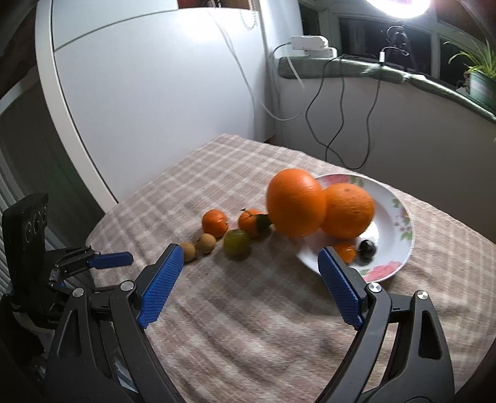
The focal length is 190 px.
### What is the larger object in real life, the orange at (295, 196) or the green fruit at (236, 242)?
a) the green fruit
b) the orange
b)

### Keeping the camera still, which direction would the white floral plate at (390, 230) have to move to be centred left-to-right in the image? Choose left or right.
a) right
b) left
b)

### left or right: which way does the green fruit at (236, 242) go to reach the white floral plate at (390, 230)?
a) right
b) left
a)

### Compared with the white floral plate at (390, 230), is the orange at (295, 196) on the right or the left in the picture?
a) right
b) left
b)

